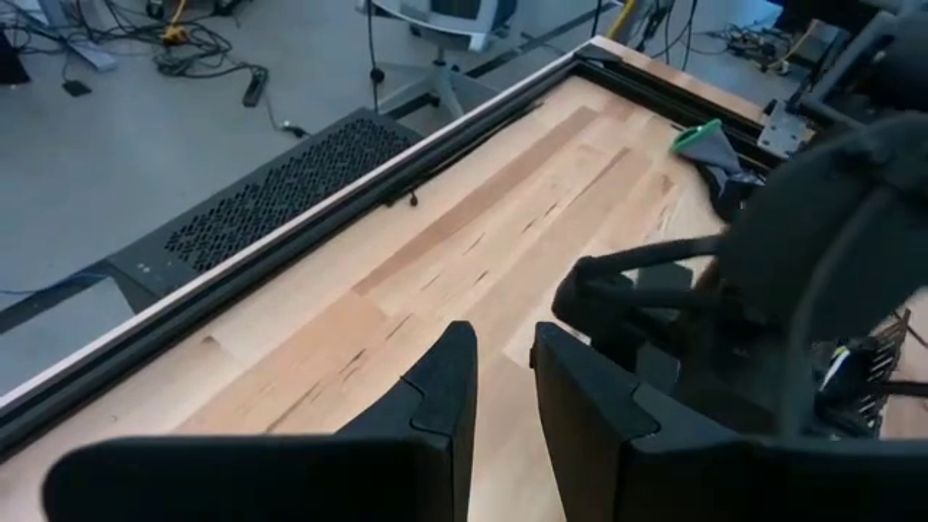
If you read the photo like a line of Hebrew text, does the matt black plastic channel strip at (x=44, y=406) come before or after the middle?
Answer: after
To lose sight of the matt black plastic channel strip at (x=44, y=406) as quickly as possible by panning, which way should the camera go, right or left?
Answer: right
